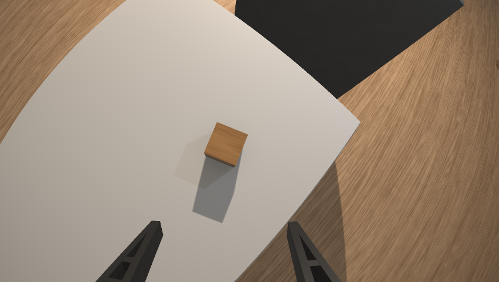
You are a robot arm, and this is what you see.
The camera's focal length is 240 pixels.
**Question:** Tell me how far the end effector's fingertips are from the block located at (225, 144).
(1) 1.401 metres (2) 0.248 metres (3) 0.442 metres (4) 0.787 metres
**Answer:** (2)

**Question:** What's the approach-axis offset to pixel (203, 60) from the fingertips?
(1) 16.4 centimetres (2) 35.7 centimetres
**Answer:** (2)

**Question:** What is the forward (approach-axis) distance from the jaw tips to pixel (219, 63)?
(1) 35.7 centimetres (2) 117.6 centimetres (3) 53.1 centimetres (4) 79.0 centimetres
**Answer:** (1)

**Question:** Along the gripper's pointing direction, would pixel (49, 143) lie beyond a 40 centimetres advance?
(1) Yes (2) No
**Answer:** (2)

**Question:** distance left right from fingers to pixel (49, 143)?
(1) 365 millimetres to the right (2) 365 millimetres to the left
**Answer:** (2)

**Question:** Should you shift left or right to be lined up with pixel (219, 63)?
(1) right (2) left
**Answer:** (2)

